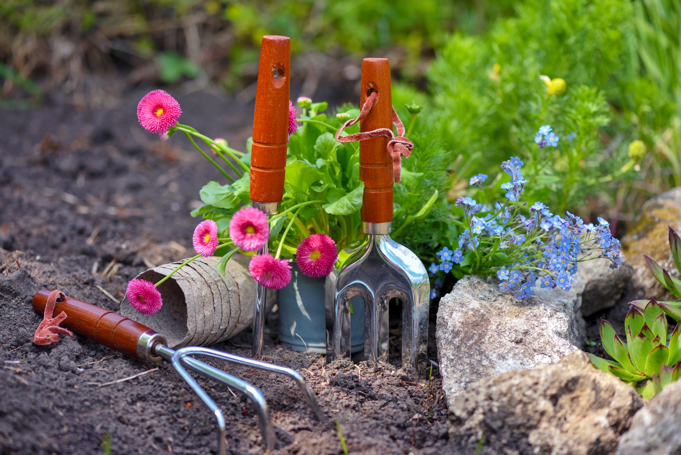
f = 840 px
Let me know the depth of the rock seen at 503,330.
Looking through the camera, the rock seen at 503,330 is about 0.634 m away.
